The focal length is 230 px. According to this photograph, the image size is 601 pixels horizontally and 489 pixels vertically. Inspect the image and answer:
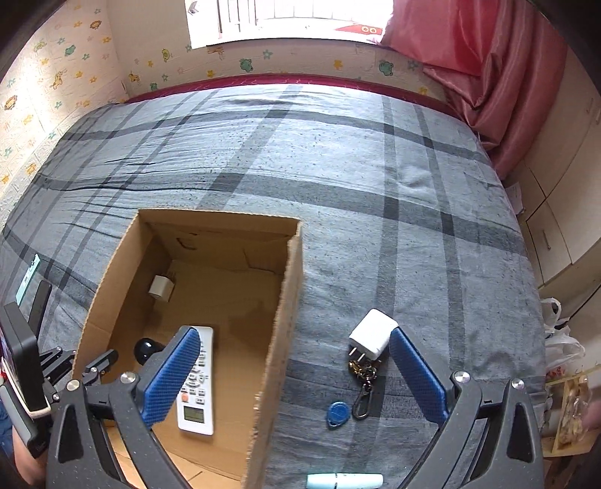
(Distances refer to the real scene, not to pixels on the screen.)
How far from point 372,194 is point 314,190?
0.105 meters

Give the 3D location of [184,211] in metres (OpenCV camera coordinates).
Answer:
(-0.126, -0.054, 0.234)

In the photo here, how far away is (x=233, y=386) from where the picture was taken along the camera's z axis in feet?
0.791

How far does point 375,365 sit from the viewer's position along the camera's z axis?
25.0 cm

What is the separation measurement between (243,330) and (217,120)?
0.595m

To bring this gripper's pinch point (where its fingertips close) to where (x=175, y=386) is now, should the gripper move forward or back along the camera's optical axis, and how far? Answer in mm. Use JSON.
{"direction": "back", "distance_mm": 46}

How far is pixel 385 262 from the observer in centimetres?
32.3

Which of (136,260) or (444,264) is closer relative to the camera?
(136,260)

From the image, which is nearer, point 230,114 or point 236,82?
point 230,114

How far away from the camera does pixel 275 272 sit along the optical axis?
31.0 cm

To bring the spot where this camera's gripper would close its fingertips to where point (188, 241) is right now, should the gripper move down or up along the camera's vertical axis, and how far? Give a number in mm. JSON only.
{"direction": "up", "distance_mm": 62}

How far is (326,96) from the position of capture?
1.931 ft

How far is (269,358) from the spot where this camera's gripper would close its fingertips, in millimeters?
46

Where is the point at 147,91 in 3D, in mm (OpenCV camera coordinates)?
(-1028, -1161, 1011)

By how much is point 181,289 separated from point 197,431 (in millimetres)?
199

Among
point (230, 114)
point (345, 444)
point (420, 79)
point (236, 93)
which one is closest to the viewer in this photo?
point (345, 444)

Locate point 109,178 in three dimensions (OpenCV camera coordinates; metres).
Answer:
(-0.540, -0.237, 0.473)

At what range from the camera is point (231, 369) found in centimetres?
25.2

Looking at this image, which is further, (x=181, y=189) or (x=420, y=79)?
(x=420, y=79)

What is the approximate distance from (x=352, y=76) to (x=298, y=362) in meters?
1.204

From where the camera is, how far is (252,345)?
0.267 meters

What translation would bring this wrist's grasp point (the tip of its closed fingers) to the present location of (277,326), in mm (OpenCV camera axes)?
(-15, 12, 37)

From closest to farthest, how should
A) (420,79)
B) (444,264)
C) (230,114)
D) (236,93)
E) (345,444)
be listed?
(345,444) → (444,264) → (230,114) → (236,93) → (420,79)

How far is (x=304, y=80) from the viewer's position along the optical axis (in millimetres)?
813

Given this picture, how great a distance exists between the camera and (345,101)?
0.574m

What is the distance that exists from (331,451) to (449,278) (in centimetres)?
29.4

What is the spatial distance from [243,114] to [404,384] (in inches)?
28.56
